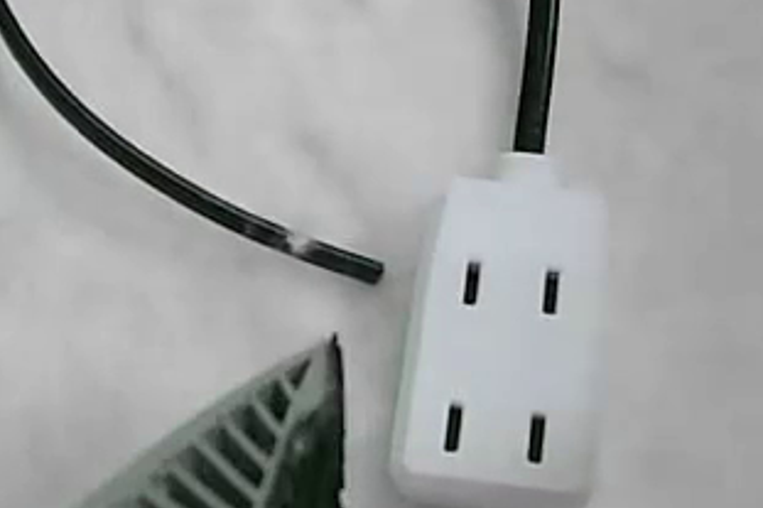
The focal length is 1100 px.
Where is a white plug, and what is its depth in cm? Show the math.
Location: (496, 413)
Opposite edges: (409, 324), (595, 339)
Apparent size = sqrt((595 - 409)^2 + (339 - 324)^2) = 187 px
Real size: about 2.8 cm
Depth = focal length * real size / apparent size = 1100 * 2.8 / 187 = 16.5 cm
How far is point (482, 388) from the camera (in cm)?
16.1
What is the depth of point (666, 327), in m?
0.180
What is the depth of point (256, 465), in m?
0.105
